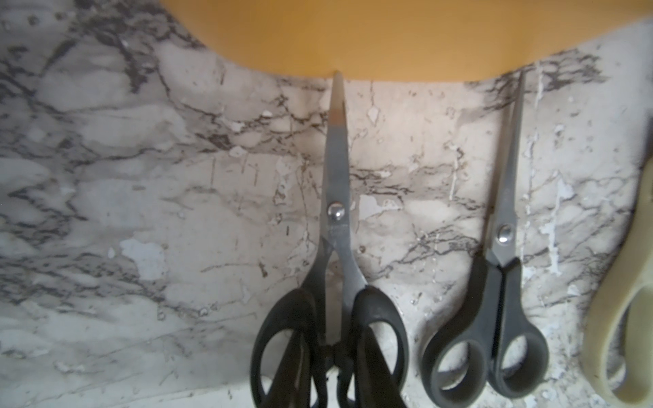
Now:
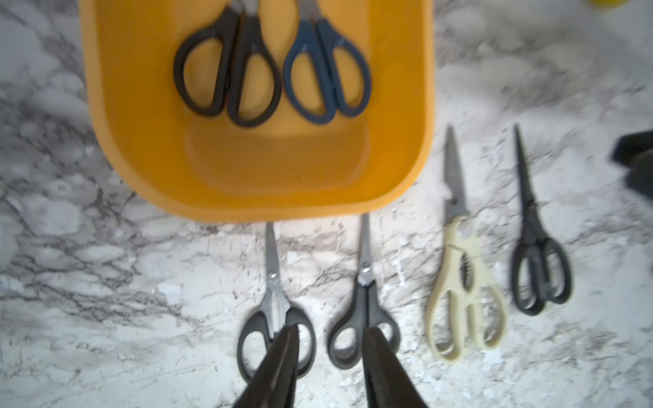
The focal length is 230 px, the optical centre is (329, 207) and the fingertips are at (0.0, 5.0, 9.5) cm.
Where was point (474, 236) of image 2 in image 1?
out of view
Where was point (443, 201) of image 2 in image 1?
[646, 120]
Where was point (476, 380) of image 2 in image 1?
out of view
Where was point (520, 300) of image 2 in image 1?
out of view
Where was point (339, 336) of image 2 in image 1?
[450, 351]
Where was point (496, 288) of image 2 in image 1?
out of view
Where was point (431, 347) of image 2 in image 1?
[593, 377]
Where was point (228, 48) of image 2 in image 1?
out of view
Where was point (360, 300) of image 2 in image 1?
[490, 292]
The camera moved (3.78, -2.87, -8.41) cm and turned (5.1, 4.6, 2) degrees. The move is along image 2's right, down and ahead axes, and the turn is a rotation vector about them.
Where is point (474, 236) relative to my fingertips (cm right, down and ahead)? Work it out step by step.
Match in image 1: out of view, so can't triangulate
Estimated depth ≈ 20.5 cm
Right of the camera ≈ 12.9 cm
Down from the camera ≈ 2.4 cm
Offset = (right, down, depth) - fingertips = (12.9, 2.4, 20.5) - (0.0, 5.0, 9.5) = (12.9, -2.6, 11.0) cm
Is that point where the fingertips would close? no
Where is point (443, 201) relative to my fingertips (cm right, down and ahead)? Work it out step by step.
Match in image 1: (646, 120)
Lens distortion: small
Without the rotation = (646, 120) rotated by (-5.1, -4.6, -2) degrees = (588, 140)
Shift in x = 588 - 443 = 145 px
Pixels from centre = 588 - 329 = 259 px
Depth = (focal length * move right - pixels from centre * move ahead) / shift = (230 * 3.78 - 259 * (-8.41)) / 145 = (869.4 - (-2178.19)) / 145 = 3047.59 / 145 = 21.0 cm
Right of the camera = (x - centre x) * depth / focal length = (443 - 329) * 21.0 / 230 = 10.4 cm
Down from the camera = (y - centre y) * depth / focal length = (201 - 207) * 21.0 / 230 = -0.5 cm
Offset = (right, down, depth) - fingertips = (10.4, -0.5, 21.0) - (0.0, 5.0, 9.5) = (10.4, -5.5, 11.5) cm
Is that point where the fingertips would close? no
